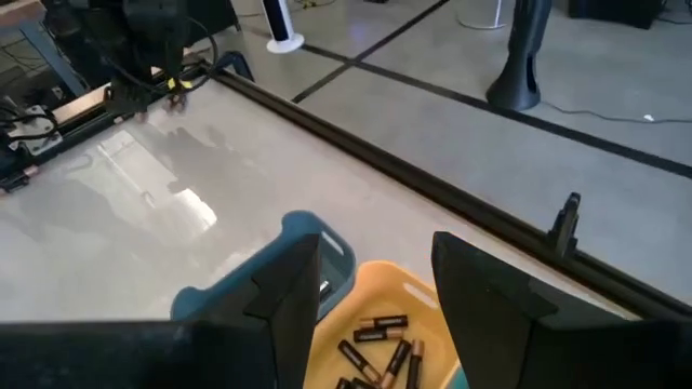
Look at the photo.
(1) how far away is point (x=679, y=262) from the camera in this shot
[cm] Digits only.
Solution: 111
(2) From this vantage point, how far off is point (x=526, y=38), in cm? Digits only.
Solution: 151
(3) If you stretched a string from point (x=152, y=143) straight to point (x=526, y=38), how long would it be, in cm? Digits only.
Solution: 157
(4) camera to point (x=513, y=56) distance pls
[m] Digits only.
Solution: 1.60
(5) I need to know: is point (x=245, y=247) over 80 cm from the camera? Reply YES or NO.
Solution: NO.
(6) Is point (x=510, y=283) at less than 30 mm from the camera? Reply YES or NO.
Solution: NO.
